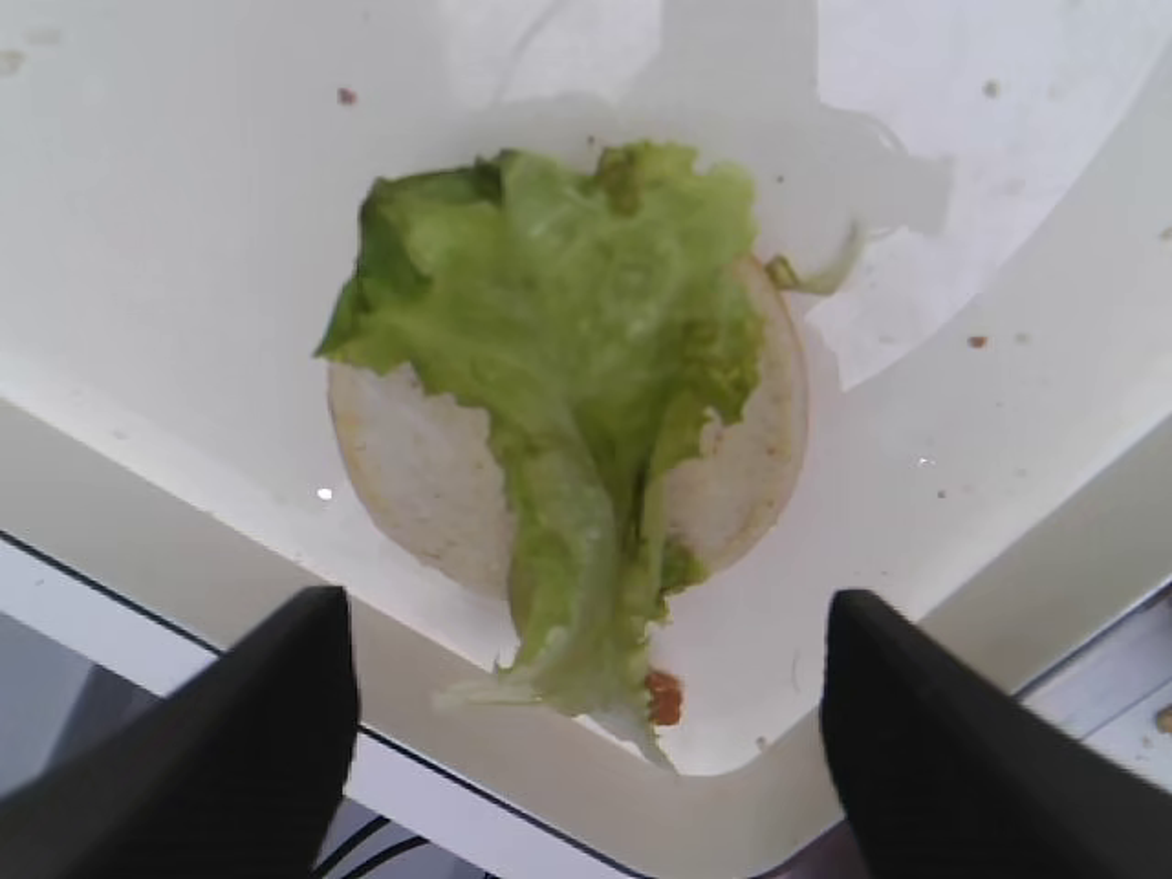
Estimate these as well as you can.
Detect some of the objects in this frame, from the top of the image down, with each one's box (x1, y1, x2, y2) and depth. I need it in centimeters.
1. white tray: [0, 0, 1172, 875]; 16.9 cm
2. brown food crumb: [26, 26, 62, 46]; 15.9 cm
3. brown food crumb: [0, 49, 26, 77]; 16.2 cm
4. green lettuce leaf: [317, 143, 762, 760]; 12.8 cm
5. round bread slice: [328, 260, 808, 597]; 17.8 cm
6. brown food crumb: [645, 670, 683, 727]; 21.5 cm

